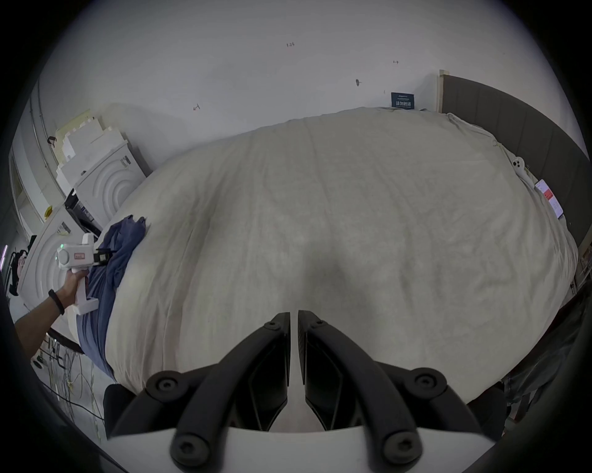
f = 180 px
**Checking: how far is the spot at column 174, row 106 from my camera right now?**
It's roughly 74.0cm from the lens.

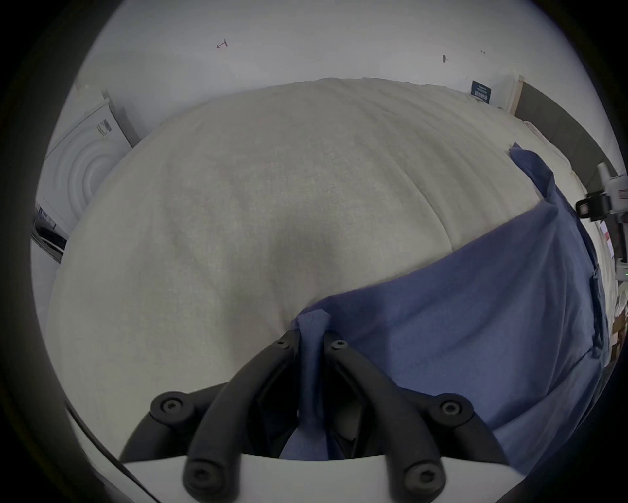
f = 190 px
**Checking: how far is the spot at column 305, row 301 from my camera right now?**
It's roughly 10.5cm from the lens.

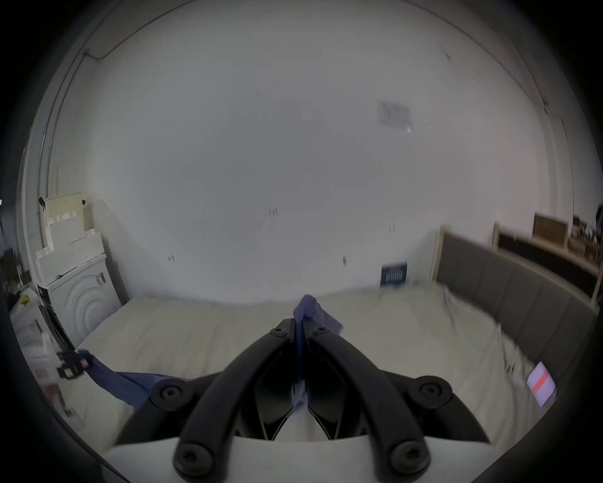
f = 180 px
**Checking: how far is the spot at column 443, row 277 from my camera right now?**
It's roughly 78.9cm from the lens.

